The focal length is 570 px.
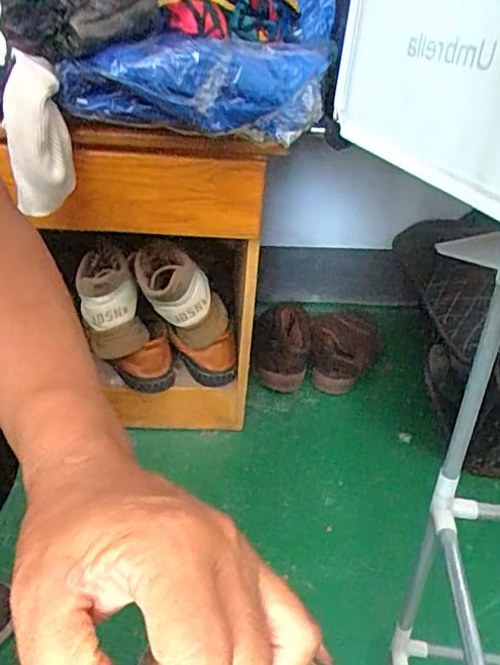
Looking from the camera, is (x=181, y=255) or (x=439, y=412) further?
(x=439, y=412)

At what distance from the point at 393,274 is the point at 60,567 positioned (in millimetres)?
1142

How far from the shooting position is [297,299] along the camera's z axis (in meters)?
1.364

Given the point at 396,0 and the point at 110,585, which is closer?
the point at 110,585

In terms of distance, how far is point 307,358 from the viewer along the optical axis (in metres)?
1.070

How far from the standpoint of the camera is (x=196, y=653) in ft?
0.588

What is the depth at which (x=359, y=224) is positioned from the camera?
1244 millimetres

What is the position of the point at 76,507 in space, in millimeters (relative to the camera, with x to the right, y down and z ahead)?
(-70, 71, 229)

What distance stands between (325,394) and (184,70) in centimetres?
65.2

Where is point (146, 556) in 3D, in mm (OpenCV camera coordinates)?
(-37, 80, 202)

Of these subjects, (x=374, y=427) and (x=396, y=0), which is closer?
(x=396, y=0)

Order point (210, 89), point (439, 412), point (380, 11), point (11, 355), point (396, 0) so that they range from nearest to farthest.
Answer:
point (11, 355)
point (210, 89)
point (396, 0)
point (380, 11)
point (439, 412)

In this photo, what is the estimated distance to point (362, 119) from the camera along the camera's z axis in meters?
1.053

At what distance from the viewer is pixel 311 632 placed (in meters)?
0.220

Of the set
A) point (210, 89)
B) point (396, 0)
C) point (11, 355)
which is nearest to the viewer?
point (11, 355)

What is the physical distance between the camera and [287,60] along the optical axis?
1.870 ft

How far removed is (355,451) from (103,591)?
777 millimetres

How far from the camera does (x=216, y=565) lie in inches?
8.28

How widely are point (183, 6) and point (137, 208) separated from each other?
0.238 meters

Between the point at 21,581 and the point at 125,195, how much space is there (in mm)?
584

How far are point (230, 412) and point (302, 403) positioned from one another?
17.6 centimetres

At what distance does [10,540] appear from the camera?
734mm

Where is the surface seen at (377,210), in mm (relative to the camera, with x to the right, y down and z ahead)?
(266, -256, 1192)
